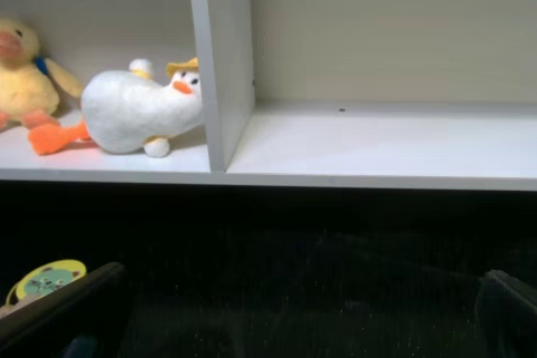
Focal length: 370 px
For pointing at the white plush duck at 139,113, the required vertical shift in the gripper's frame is down.
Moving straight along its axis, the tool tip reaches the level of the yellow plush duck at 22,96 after 28.9 cm.
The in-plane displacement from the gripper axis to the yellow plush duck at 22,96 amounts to 30.2 cm left and 4.7 cm down.
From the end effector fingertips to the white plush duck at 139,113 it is 26.8 cm.
